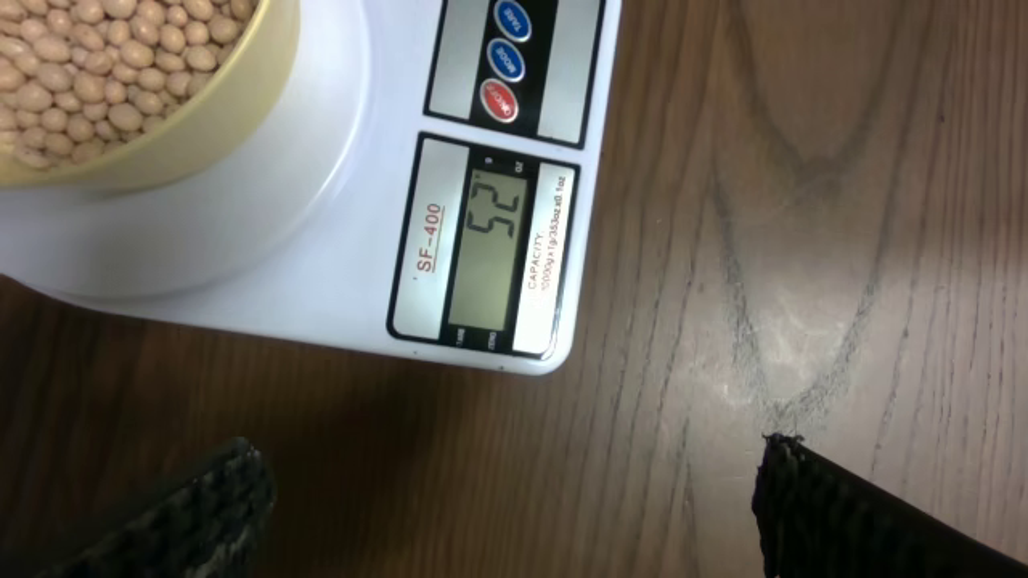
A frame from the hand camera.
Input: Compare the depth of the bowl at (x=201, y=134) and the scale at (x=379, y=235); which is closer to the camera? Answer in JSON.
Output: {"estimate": "bowl"}
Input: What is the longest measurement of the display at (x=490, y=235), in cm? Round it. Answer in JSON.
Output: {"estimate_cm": 5}
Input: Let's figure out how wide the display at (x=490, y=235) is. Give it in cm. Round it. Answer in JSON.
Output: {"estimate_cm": 2}
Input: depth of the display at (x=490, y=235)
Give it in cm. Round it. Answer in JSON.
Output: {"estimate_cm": 17}
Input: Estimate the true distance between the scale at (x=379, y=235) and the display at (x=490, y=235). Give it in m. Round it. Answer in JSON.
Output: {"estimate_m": 0.04}
